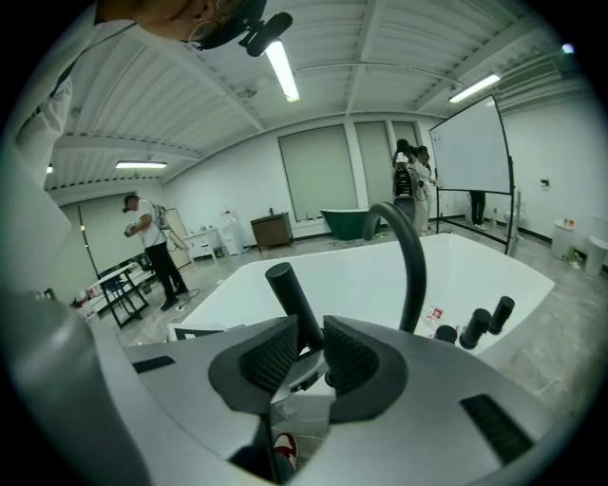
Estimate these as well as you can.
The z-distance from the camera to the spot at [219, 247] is 566.3 centimeters.
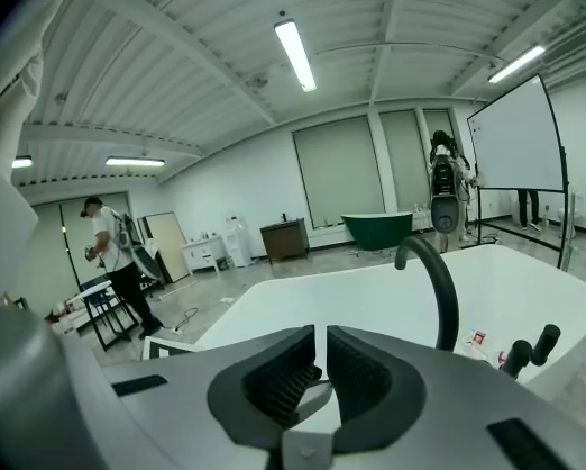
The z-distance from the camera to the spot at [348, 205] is 500.8 centimeters.
